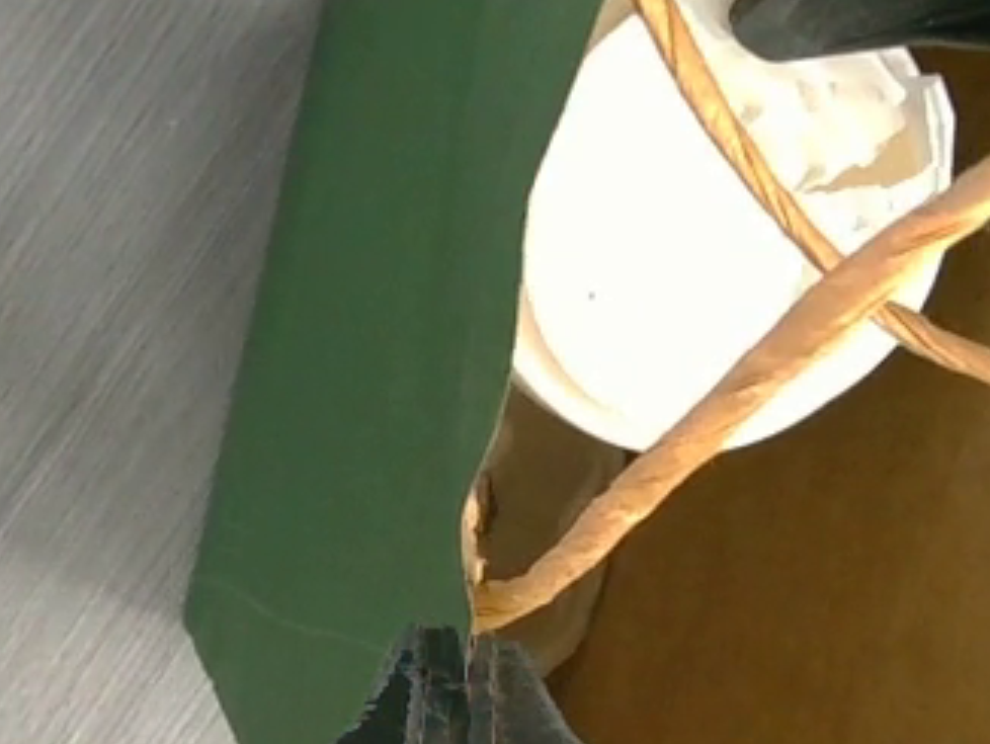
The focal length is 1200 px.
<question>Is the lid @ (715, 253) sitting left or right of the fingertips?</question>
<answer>Right</answer>
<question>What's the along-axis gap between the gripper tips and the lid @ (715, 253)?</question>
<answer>About 8.3 cm</answer>
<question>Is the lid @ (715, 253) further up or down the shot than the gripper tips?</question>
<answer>Up</answer>
